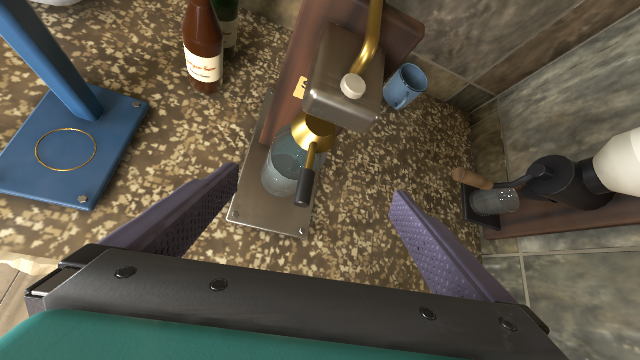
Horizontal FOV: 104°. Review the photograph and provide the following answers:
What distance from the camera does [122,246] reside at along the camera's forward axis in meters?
0.089

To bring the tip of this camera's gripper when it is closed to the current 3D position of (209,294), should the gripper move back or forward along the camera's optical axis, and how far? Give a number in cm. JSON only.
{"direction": "back", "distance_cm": 14.4}

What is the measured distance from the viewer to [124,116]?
415 mm

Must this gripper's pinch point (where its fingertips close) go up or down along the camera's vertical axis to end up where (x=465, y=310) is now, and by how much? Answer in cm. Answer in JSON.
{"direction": "down", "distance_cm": 3.0}

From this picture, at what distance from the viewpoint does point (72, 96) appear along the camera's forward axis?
33.8 centimetres

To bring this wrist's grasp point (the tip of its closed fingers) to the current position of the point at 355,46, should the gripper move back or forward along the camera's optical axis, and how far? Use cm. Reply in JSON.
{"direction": "forward", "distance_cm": 2.9}

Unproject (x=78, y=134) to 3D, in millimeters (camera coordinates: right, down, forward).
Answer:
(-371, -70, 384)

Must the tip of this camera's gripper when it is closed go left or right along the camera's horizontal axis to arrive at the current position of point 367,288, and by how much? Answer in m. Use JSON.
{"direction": "right", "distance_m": 0.017}

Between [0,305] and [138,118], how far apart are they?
113.5 cm

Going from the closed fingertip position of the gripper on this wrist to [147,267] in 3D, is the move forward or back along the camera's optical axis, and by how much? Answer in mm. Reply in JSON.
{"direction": "back", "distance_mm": 140}

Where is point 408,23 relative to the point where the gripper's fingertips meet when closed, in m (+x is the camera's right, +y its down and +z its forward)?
(0.087, -0.157, 0.029)

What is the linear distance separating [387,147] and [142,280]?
607 mm

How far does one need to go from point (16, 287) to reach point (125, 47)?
1120 mm

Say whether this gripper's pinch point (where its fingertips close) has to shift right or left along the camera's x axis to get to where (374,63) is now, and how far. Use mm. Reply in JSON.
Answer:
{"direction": "right", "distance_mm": 55}

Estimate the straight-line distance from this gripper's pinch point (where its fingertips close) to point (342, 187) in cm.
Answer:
33.5

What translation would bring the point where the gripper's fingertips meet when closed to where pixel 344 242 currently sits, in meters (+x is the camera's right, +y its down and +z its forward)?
(0.052, 0.117, 0.292)

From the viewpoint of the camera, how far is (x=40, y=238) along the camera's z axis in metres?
0.342

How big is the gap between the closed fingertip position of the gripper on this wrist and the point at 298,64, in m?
0.172

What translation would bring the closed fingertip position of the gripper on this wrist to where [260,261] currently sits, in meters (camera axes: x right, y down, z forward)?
(-0.100, 0.133, 0.225)

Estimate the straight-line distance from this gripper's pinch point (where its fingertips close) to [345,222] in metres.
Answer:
0.322
